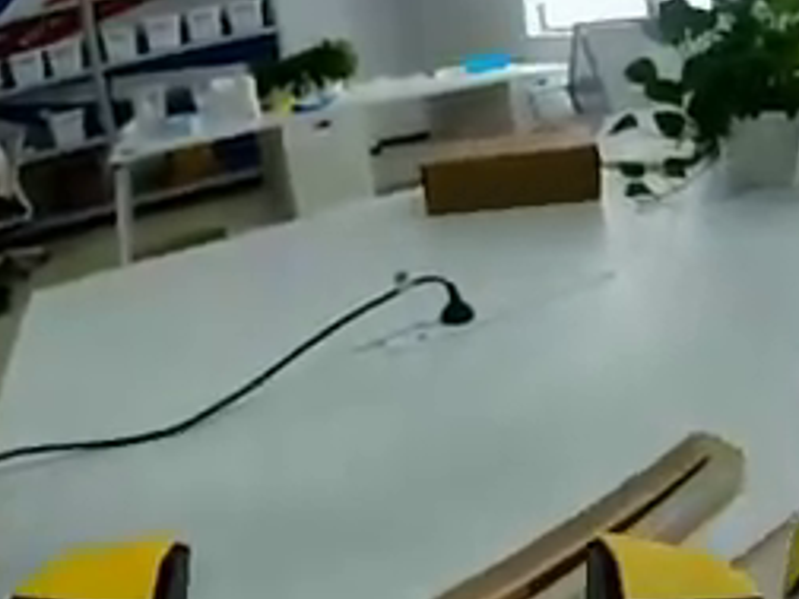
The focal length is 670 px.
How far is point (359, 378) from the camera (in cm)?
65.2
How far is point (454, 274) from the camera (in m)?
0.881
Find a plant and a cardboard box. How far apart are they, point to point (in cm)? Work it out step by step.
Plant: at (324, 64), depth ≈ 356.2 cm
Cardboard box: at (543, 166), depth ≈ 109.9 cm
Difference in the image plane ≈ 109.9 cm
Depth difference = 356.2 - 109.9 = 246.3 cm
Total distance = √(difference in the image plane² + depth difference²) = √(109.9² + 246.3²) = 269.7 cm
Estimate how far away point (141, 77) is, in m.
5.388
